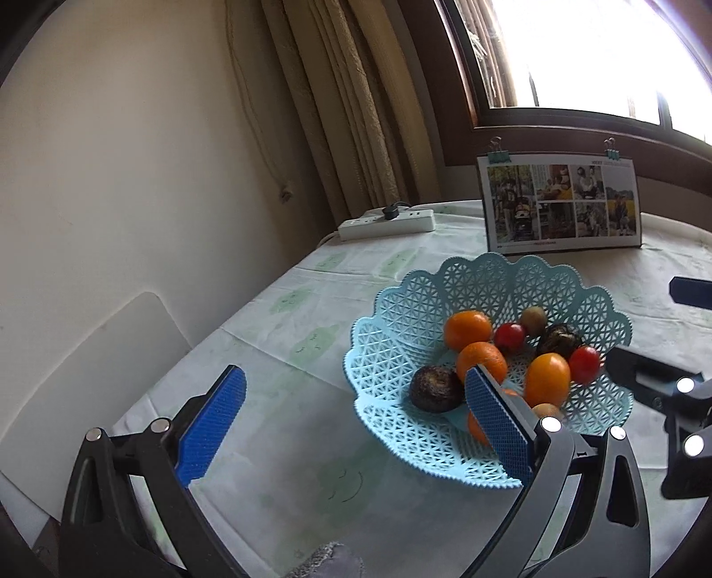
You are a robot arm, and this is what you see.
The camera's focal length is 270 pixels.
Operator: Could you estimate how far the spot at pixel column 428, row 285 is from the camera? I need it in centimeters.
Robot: 25.5 centimetres
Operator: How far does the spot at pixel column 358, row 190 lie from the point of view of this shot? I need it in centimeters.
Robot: 81.5 centimetres
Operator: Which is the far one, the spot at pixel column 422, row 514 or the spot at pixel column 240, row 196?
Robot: The spot at pixel column 240, row 196
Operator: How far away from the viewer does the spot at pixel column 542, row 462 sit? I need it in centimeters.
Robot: 4.9 centimetres
